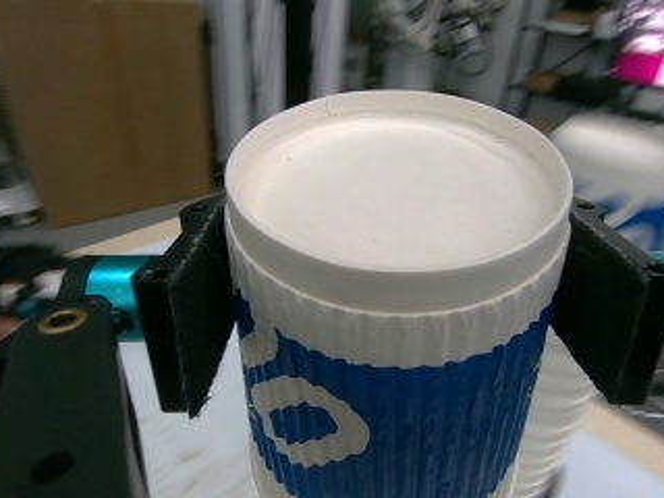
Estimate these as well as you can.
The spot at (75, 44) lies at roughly 1.691 m from the camera.
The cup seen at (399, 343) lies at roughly 0.067 m from the camera.
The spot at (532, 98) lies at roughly 3.253 m from the camera.
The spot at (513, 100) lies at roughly 3.335 m from the camera.
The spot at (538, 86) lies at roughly 2.932 m from the camera.
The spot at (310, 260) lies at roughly 0.064 m from the camera.
